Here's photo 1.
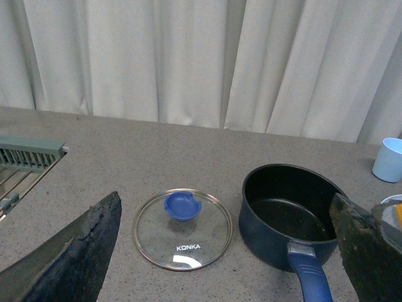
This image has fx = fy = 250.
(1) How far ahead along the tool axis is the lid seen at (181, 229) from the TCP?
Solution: 8.7 inches
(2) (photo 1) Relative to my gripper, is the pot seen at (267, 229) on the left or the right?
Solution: Right
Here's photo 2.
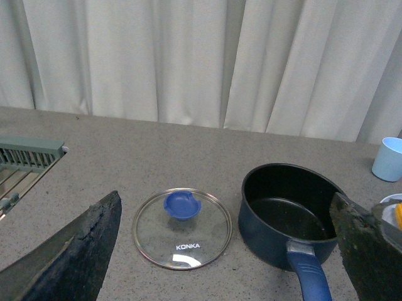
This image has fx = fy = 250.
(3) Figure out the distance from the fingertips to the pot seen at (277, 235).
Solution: 10.1 inches
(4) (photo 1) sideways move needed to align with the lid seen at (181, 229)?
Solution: Left by 1.6 inches
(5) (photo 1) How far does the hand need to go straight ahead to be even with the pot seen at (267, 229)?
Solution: 6.2 inches
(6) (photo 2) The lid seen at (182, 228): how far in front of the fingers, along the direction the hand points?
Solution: 8.8 inches
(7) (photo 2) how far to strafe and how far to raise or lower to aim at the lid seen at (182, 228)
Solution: Left by 1.5 inches, down by 9.9 inches
